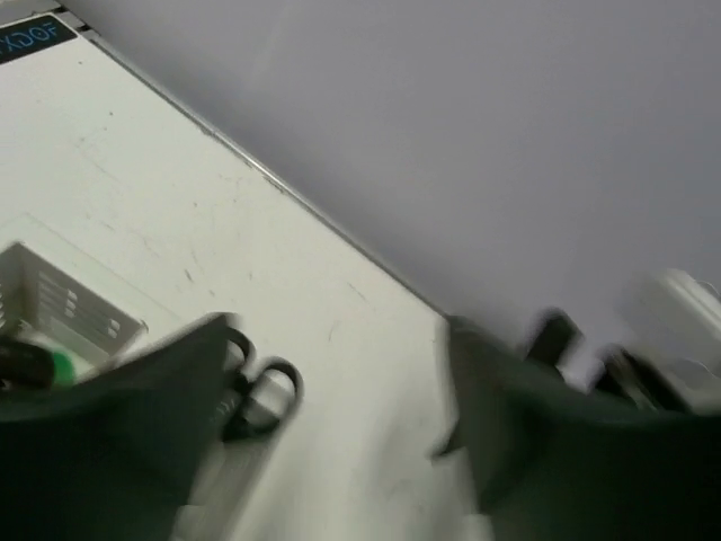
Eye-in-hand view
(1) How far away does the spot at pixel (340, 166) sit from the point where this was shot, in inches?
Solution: Roughly 21.1 inches from the viewpoint.
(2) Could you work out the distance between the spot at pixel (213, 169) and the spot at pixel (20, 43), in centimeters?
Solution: It's about 20.6 centimeters.
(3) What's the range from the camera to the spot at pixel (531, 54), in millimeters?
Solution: Approximately 398 millimeters.
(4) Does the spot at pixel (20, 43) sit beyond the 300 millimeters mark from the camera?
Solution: Yes.
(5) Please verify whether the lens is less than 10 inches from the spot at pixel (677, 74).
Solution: No.
